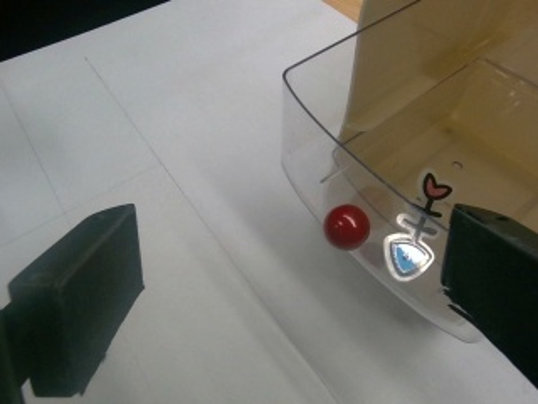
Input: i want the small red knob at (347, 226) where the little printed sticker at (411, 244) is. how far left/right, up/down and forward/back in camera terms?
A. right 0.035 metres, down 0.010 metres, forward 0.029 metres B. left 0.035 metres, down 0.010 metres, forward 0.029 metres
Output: A
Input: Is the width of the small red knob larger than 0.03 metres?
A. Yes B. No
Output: B
